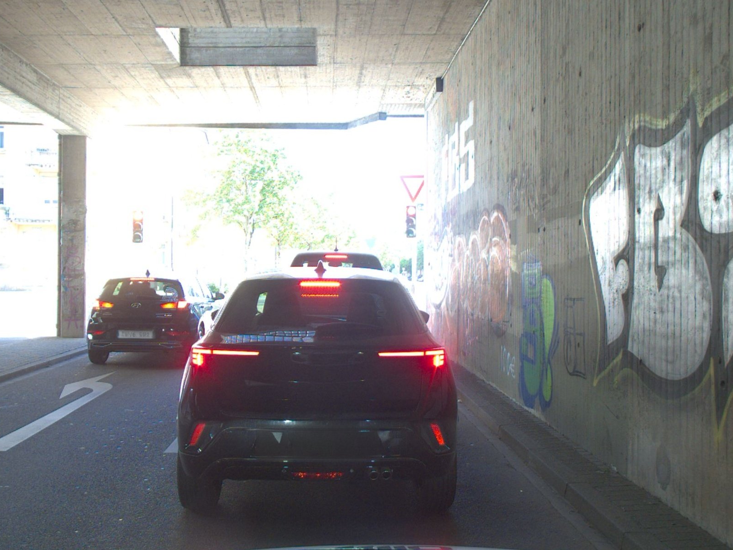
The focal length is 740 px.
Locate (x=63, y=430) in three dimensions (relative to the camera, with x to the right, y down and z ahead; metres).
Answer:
(-2.90, 1.42, 7.04)

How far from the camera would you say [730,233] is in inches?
161

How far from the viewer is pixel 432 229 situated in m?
15.1

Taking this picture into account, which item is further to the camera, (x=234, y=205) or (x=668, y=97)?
(x=234, y=205)

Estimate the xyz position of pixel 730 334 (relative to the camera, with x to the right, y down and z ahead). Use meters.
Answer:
(2.00, 0.31, 4.10)

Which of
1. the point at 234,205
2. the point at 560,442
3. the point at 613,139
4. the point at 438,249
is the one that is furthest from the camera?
the point at 234,205

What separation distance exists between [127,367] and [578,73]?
8.19 m

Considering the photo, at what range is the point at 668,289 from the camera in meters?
4.84

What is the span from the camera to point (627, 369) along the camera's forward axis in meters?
5.47

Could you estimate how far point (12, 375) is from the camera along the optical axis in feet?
33.3

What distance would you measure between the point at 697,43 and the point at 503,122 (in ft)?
15.5

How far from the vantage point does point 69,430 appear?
7.08 metres

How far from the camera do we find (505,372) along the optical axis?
9.11 m

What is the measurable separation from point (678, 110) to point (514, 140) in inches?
155

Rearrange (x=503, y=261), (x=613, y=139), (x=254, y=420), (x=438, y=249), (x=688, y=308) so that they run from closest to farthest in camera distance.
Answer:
1. (x=254, y=420)
2. (x=688, y=308)
3. (x=613, y=139)
4. (x=503, y=261)
5. (x=438, y=249)

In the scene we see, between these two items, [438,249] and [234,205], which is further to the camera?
[234,205]

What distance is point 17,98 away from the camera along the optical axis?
11.8 metres

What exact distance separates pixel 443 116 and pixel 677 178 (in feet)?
30.5

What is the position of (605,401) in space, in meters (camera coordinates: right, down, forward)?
(1.89, 0.95, 5.87)

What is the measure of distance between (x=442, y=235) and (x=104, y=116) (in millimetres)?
7963

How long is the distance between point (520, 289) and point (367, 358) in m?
4.59

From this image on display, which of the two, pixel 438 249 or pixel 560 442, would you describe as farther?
pixel 438 249

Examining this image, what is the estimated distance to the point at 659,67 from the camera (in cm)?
499
